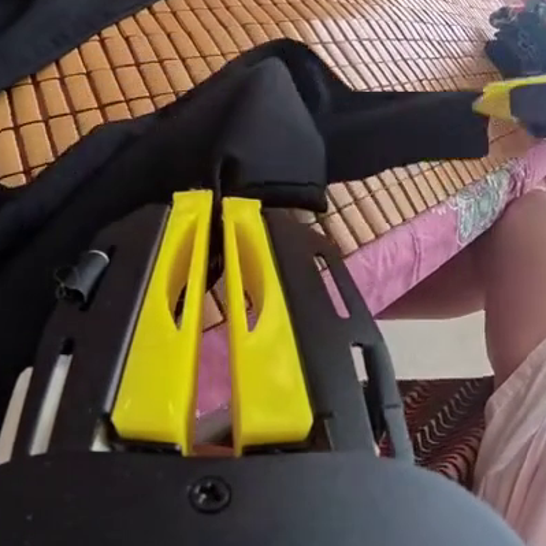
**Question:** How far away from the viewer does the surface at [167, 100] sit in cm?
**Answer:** 29.6 cm

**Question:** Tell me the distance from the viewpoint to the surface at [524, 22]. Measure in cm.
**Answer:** 54.2 cm

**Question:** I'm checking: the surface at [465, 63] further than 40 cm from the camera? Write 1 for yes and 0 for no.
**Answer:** 1

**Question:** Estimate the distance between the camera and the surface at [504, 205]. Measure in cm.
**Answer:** 51.7 cm

